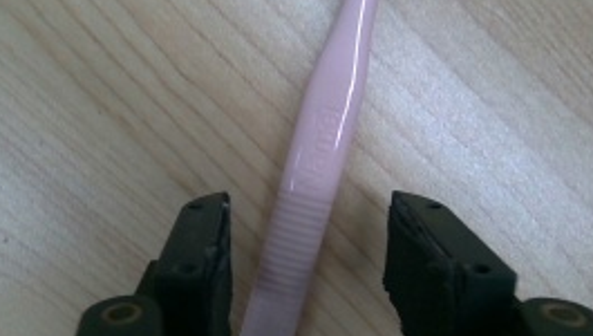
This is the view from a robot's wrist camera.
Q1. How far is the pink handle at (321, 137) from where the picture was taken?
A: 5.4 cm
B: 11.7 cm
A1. B

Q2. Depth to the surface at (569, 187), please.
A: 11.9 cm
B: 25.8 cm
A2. A

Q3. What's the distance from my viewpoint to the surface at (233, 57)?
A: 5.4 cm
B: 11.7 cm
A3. B

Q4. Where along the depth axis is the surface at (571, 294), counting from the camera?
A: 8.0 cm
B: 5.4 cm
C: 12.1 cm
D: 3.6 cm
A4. C

